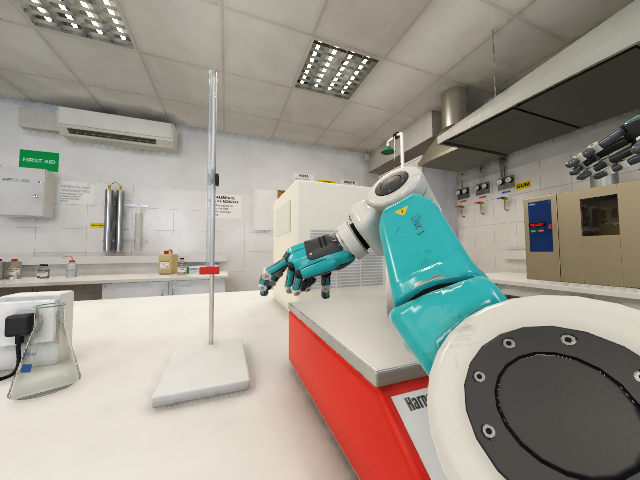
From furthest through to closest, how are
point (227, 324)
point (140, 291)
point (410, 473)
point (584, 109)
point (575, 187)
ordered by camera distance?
point (140, 291), point (575, 187), point (584, 109), point (227, 324), point (410, 473)

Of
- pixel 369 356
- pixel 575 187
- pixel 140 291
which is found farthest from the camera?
pixel 140 291

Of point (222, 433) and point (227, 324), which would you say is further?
point (227, 324)

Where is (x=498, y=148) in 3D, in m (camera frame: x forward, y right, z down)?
(2.159, 1.556, -0.797)

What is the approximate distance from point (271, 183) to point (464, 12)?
246.0 centimetres

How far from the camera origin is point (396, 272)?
0.539 ft

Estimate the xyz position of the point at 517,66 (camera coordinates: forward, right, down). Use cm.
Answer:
(207.5, 165.4, -145.3)

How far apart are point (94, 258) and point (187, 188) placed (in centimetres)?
118.3

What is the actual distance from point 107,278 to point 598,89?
378.7 centimetres

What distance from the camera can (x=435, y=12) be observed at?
1.601 meters

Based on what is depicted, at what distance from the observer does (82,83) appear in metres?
2.241

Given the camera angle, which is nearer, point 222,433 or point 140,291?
point 222,433

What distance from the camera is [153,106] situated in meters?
2.607

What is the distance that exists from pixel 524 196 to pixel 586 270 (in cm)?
97.8

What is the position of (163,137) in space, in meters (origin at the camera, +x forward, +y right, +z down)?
(2.719, -1.718, -1.125)

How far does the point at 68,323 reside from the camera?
0.537 m

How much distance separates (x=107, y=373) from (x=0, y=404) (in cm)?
12.4

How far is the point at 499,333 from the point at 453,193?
10.283 ft

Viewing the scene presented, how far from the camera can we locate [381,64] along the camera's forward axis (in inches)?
80.43

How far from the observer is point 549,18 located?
5.406ft

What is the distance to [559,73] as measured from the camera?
1.296m

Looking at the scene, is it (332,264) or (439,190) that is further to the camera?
(439,190)

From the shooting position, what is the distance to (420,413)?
0.201 metres
